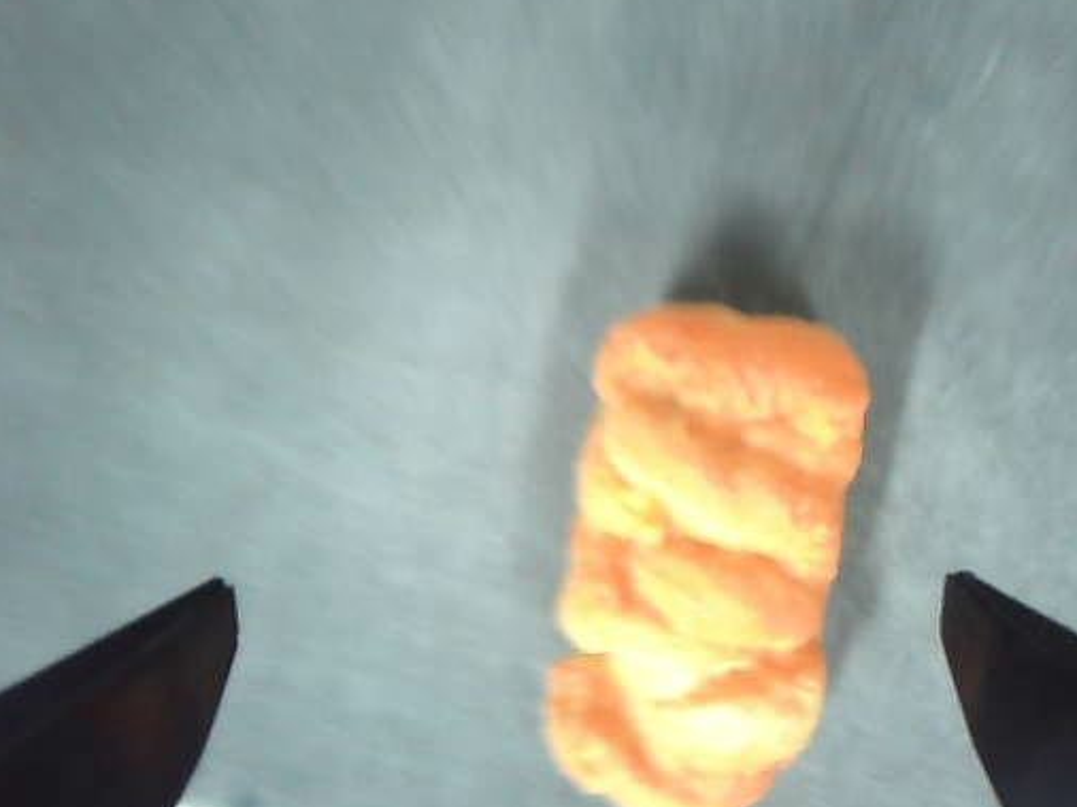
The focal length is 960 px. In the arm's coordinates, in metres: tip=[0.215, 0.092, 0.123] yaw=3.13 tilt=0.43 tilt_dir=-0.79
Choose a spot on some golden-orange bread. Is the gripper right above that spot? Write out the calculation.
Golden-orange bread: at (709, 563)
Spot straight below the gripper: (692, 507)
Offset right in the image: about 0.003 m
Offset up in the image: about -0.011 m
Image right, in the arm's axes = (cos(yaw), sin(yaw)) = (cos(3.13), sin(3.13)) = (-1.000, 0.012)
Image up, in the arm's axes = (-sin(yaw), cos(yaw)) = (-0.012, -1.000)
Move = offset right * image right + offset up * image up = 0.003 * (-1.000, 0.012) + (-0.011) * (-0.012, -1.000) = (-0.003, 0.011) m
New position = tip + move = (0.215, 0.092) + (-0.003, 0.011) = (0.212, 0.103) m
Length of the move = sqrt((-0.003)^2 + 0.011^2) = 0.011 m
Lined up (within 0.02 m)? 0.011 < 0.02, so yes
